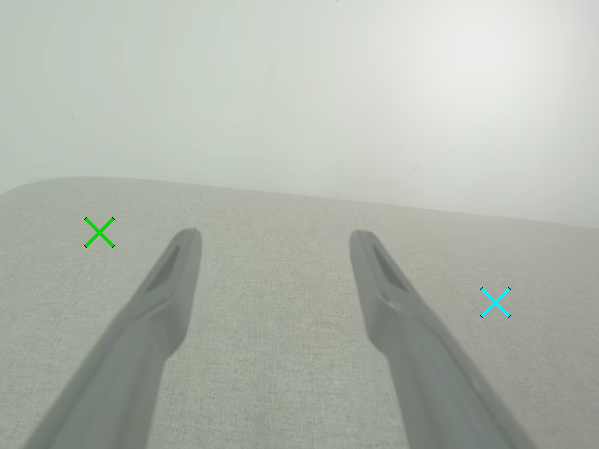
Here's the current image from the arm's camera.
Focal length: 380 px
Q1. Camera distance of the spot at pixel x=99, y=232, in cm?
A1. 34.7

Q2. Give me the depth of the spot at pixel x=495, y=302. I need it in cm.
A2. 32.9

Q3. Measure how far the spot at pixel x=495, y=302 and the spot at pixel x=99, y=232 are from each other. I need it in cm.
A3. 36.6

